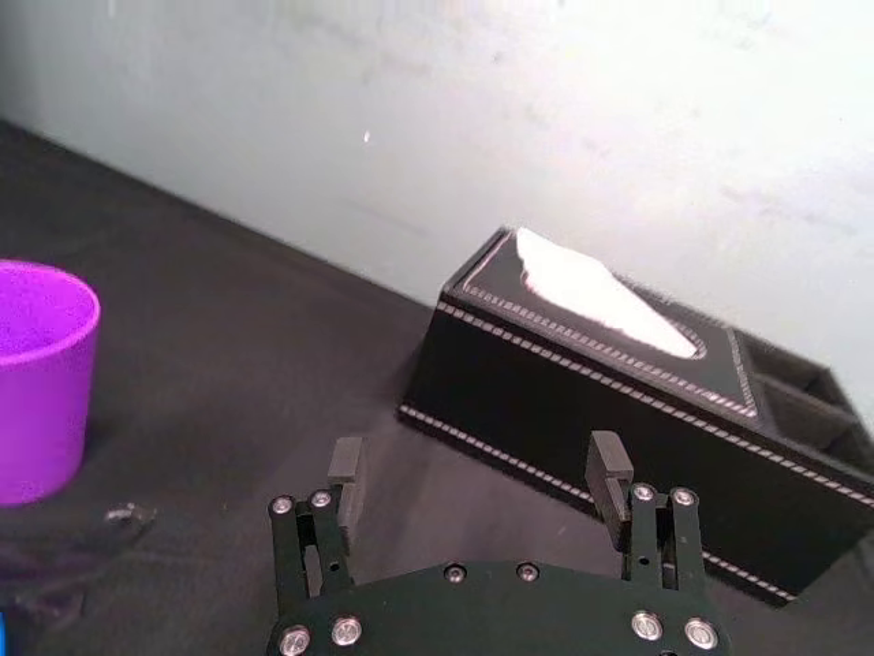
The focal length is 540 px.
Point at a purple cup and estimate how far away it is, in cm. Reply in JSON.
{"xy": [49, 310], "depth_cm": 22.2}
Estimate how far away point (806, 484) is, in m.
0.254
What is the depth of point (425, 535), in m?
0.264
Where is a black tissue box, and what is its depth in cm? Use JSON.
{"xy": [747, 424], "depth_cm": 25.4}
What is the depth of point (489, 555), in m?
0.265
